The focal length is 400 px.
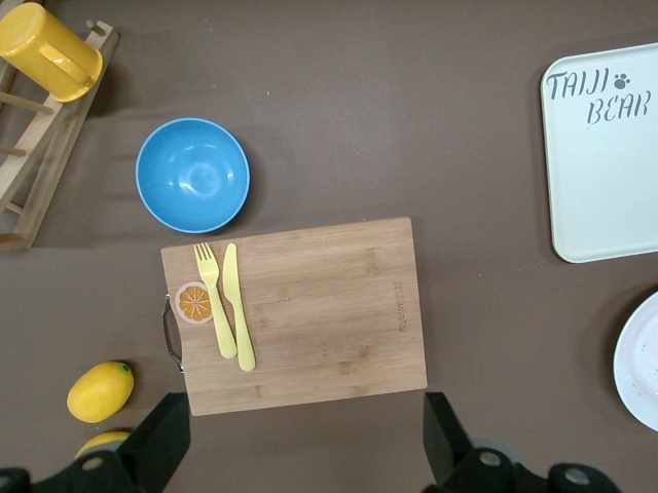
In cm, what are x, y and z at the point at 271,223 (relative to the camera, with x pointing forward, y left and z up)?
(53.0, 8.0, 3.7)

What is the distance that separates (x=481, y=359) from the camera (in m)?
0.554

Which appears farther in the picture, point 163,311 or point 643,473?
point 643,473

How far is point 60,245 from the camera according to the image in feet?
1.742

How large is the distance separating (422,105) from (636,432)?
0.557 meters

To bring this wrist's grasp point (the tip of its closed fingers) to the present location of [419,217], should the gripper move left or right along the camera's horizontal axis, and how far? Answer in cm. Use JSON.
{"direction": "right", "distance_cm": 12.7}

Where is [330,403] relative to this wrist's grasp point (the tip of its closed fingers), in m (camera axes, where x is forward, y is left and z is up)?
(0.395, -0.008, -0.152)

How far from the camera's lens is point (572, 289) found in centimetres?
54.3

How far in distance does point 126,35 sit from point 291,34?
20.8 cm

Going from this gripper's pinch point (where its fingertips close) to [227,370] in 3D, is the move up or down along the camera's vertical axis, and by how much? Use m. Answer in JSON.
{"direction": "down", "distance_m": 0.100}

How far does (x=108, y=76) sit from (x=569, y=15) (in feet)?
1.936

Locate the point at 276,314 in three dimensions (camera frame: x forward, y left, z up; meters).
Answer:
(0.531, 0.075, -0.085)

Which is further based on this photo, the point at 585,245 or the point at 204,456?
the point at 204,456

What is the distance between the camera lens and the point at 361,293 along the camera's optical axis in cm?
52.8

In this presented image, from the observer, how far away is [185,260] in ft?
1.709

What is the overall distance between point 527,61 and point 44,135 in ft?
1.958

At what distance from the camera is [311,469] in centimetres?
57.3

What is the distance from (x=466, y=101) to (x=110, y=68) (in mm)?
457

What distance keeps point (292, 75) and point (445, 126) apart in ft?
0.682

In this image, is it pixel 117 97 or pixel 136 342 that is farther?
pixel 136 342

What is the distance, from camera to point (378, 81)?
0.508 meters

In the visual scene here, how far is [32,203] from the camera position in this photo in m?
0.508

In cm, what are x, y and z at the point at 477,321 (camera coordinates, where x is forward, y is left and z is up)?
(54.8, -20.0, -9.8)

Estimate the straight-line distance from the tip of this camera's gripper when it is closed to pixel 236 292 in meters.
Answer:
0.377

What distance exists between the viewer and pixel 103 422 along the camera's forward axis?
22.12 inches
